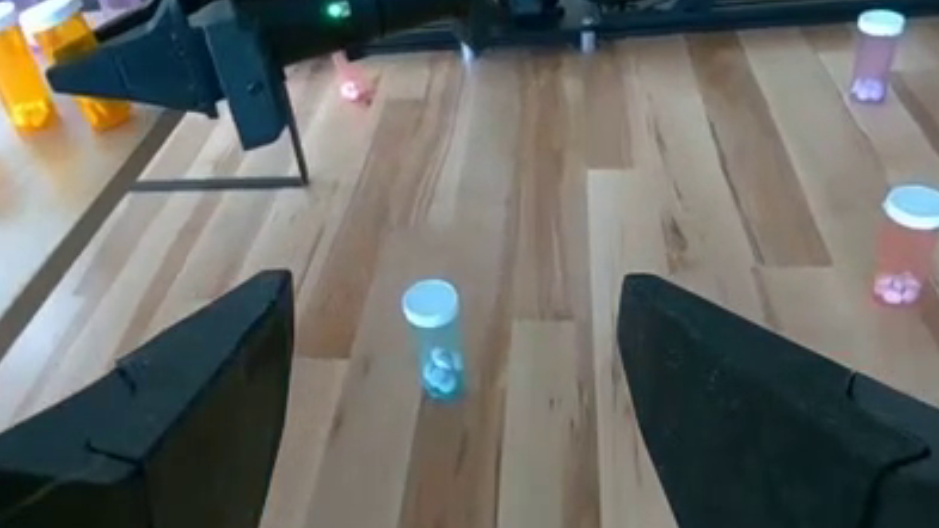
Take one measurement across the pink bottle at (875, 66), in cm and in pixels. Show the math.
True size ~ 6.5 cm
Edge pixels: (872, 100), (882, 10)
Apparent size = sqrt((882 - 872)**2 + (100 - 10)**2) = 91 px
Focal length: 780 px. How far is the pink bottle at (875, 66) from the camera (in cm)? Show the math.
Distance from the camera = focal length * true size / apparent size = 780 * 6.5 / 91 = 55.7 cm
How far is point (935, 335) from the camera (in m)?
0.381
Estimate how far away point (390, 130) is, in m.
0.626
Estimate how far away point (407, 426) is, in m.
0.389
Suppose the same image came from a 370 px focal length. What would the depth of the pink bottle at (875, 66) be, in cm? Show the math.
Distance from the camera = focal length * true size / apparent size = 370 * 6.5 / 91 = 26.4 cm
